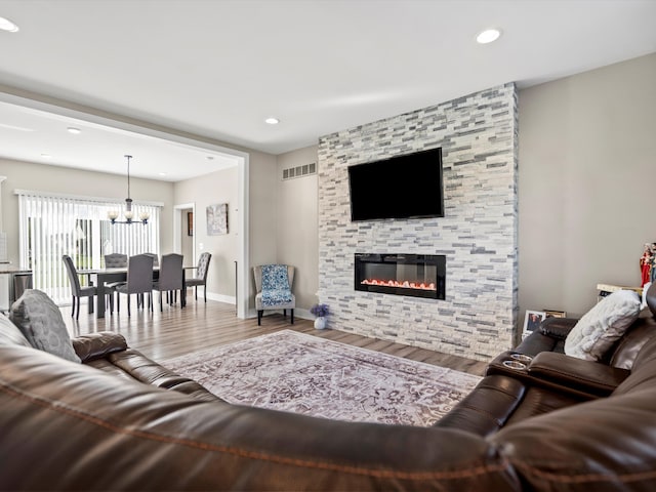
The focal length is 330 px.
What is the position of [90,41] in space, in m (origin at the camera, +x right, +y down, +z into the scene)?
(-1.82, -1.57, 2.54)

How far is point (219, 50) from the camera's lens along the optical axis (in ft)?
8.77

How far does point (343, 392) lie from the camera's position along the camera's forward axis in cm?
265

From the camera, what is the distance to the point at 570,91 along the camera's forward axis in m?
3.13

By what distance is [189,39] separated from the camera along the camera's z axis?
2523 millimetres

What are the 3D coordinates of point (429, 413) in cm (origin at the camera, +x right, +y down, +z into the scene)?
(71, 117, 232)

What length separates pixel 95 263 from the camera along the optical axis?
7.37m

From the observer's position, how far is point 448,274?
3.67 meters

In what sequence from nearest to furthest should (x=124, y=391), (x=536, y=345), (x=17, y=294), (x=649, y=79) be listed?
(x=124, y=391), (x=536, y=345), (x=649, y=79), (x=17, y=294)

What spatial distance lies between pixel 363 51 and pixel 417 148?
1.50 metres

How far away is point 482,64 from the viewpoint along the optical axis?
9.46 ft

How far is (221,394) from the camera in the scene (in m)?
2.62

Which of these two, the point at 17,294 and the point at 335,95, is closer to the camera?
the point at 335,95

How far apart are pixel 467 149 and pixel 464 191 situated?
0.44 metres

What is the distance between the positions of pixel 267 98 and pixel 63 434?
3.67 metres

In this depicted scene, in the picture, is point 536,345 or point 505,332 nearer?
point 536,345

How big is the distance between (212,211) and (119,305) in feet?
8.43

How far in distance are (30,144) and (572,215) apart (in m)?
7.31

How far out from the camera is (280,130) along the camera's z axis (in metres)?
4.59

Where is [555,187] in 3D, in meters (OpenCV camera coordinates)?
(2.18, -0.57, 3.19)

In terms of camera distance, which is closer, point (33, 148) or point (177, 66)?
point (177, 66)

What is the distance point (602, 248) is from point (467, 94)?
1.96 metres

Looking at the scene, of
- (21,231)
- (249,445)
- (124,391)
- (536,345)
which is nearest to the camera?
(249,445)
